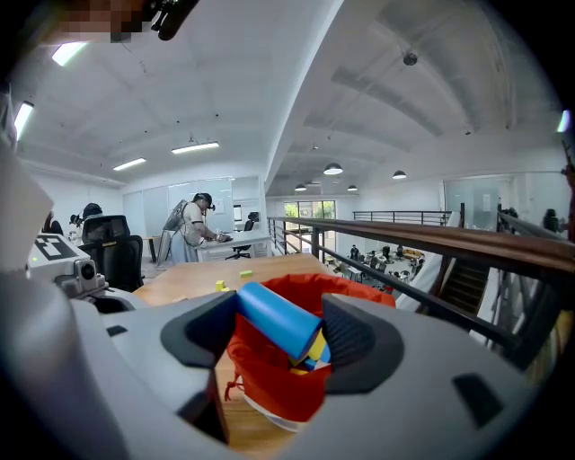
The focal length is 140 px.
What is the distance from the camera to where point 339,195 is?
235.38 inches

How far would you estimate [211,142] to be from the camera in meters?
2.68

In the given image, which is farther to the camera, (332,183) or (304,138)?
(332,183)

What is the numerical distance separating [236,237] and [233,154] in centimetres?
312.7

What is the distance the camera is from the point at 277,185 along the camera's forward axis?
5.83 meters

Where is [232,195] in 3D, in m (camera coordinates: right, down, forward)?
(-1.487, -1.032, 3.986)

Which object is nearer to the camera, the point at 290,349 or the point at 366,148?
the point at 290,349

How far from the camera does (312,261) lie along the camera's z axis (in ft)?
2.52

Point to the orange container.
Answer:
[269,383]

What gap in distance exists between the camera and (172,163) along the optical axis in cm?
342.6

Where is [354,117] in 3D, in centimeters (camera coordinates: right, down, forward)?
(178.8, -270.2, 248.1)

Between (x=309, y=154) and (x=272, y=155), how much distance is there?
2.46 m

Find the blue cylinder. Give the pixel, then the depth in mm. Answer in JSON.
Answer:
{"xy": [276, 318], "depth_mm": 73}

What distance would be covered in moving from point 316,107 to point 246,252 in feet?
12.14

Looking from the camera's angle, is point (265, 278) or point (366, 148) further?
point (366, 148)

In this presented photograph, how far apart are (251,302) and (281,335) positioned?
0.096ft

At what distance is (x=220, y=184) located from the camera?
388.4cm

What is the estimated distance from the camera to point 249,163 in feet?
12.80

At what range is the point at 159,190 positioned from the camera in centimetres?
348.2
